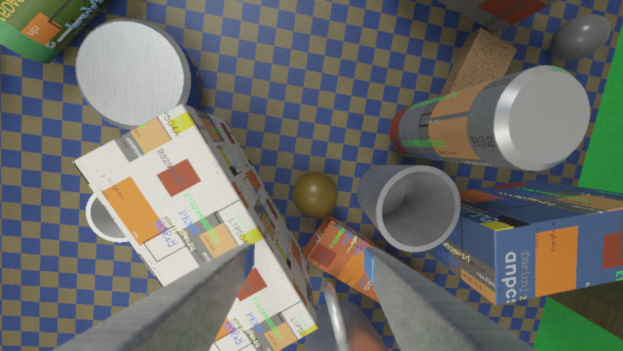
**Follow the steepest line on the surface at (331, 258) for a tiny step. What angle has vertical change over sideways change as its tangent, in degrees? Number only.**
0

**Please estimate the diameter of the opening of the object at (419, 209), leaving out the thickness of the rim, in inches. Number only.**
2

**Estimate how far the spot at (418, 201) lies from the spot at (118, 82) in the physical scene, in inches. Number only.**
11

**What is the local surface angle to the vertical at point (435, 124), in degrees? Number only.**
0

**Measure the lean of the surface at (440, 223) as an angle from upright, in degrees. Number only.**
5

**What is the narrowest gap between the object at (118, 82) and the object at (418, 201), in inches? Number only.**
7

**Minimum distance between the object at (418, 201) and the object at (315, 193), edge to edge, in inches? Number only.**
1

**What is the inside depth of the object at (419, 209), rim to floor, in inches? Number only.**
3

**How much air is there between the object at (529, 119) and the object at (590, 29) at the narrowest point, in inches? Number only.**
5

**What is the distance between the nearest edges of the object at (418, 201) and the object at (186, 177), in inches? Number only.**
3

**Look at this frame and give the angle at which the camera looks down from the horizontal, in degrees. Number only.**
80

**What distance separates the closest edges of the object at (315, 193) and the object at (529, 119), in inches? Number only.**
3

